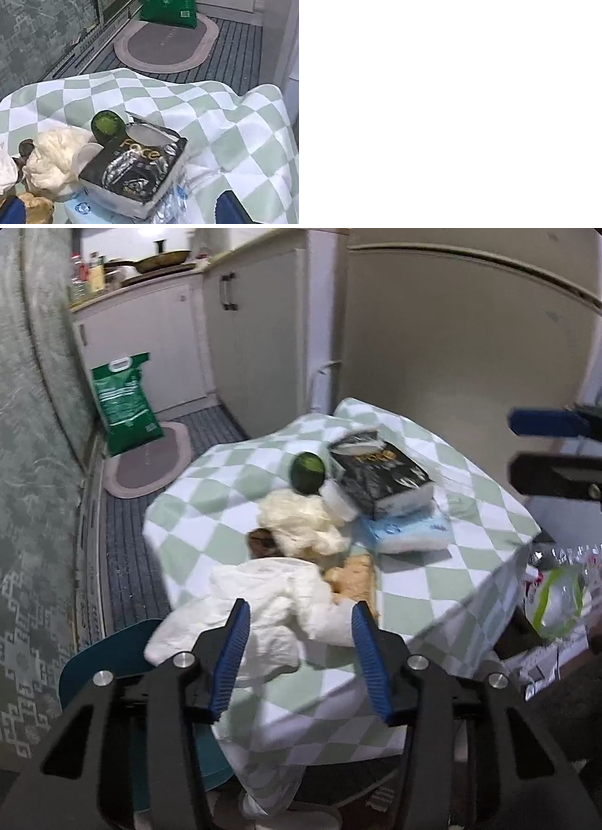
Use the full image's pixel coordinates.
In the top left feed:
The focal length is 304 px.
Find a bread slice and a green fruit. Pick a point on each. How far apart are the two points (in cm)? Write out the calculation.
Bread slice: at (34, 208), depth ≈ 20.4 cm
Green fruit: at (105, 122), depth ≈ 25.4 cm
Difference in the image plane ≈ 7.8 cm
Depth difference = 25.4 - 20.4 = 5.0 cm
Distance = √(difference in the image plane² + depth difference²) = √(7.8² + 5.0²) = 9.3 cm
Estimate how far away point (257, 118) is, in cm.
25.3
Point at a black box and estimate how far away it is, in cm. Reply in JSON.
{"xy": [132, 167], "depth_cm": 20.7}
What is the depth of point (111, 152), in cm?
21.9
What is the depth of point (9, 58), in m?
0.733
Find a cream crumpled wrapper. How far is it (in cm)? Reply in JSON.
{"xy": [53, 159], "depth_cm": 24.0}
